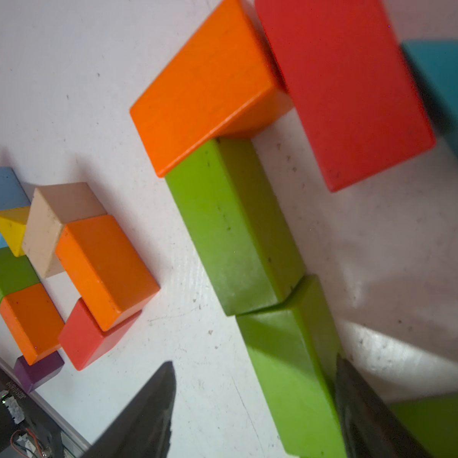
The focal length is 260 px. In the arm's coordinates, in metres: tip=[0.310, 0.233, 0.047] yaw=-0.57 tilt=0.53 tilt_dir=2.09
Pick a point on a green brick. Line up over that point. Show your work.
Green brick: at (295, 380)
Going straight down, the gripper lands at: (272, 356)
Gap right in the image ≈ 0.010 m
Gap up in the image ≈ -0.007 m
Image right, in the arm's axes = (cos(yaw), sin(yaw)) = (cos(-0.57), sin(-0.57)) = (0.842, -0.540)
Image up, in the arm's axes = (-sin(yaw), cos(yaw)) = (0.540, 0.842)
Move = gap right × image right + gap up × image up = 0.010 × (0.842, -0.540) + (-0.007) × (0.540, 0.842) = (0.005, -0.011) m
New position = tip + move = (0.310, 0.233) + (0.005, -0.011) = (0.315, 0.222) m
Distance to move = √(0.005² + (-0.011)²) = 0.012 m
Lined up before moving (within 0.02 m)? 0.012 < 0.02, so yes
